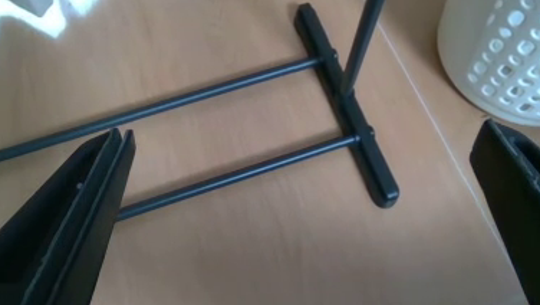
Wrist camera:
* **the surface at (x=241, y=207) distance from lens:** 76 centimetres.
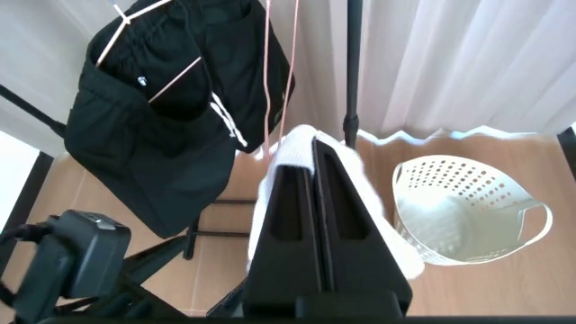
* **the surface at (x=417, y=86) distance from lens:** 117 centimetres.
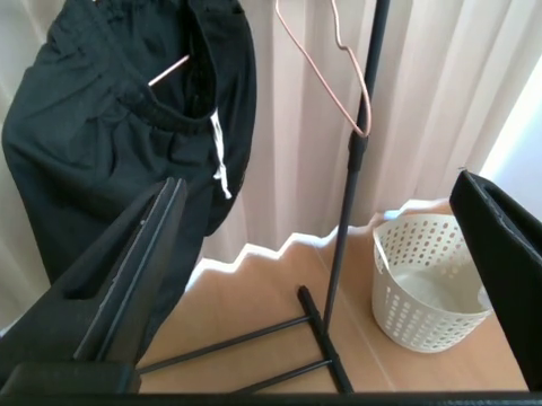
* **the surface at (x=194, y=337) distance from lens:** 127 centimetres.
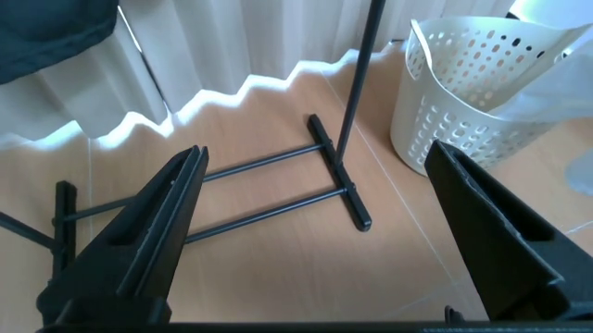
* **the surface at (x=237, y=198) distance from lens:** 85 centimetres.
